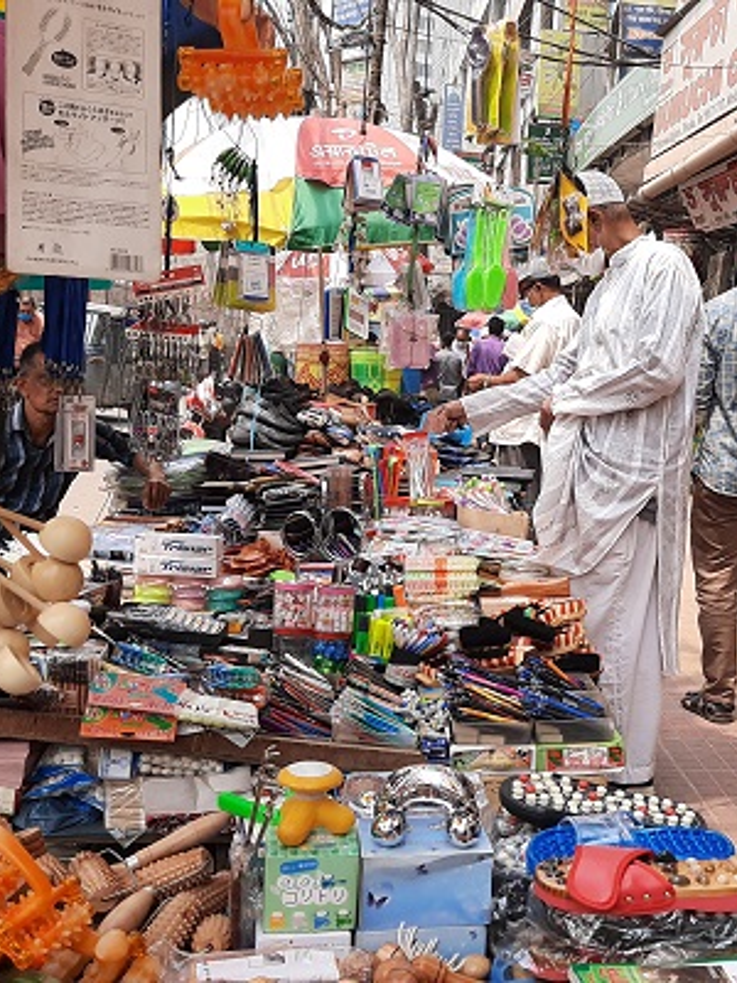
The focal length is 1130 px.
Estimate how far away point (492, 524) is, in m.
6.04
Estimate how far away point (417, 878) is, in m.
2.41
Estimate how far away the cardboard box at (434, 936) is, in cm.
242.4
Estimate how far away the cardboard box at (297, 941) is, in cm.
233.4
